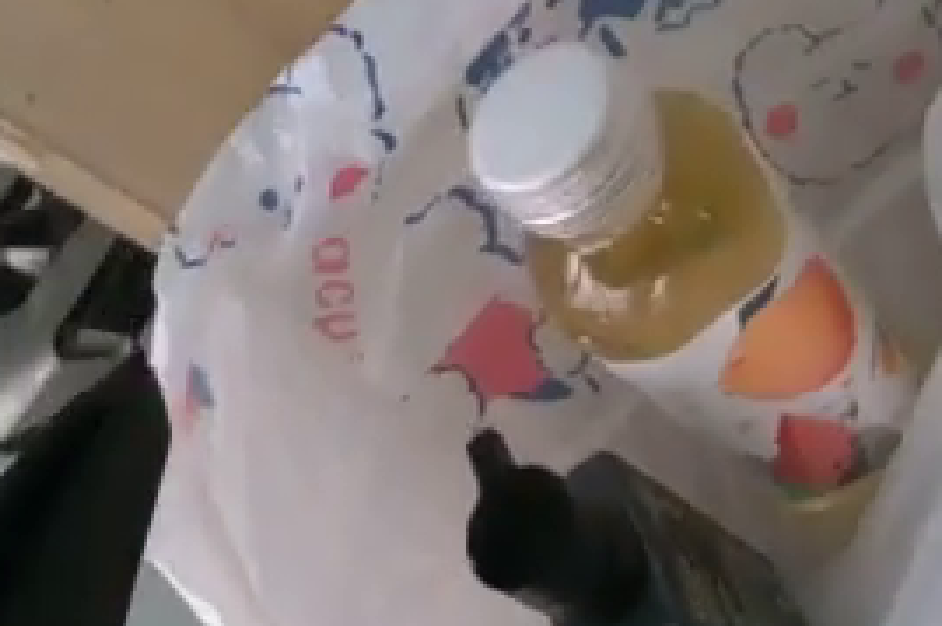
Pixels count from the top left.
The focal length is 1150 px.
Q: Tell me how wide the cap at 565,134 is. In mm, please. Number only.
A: 44
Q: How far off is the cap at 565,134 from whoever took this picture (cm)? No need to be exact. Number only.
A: 25
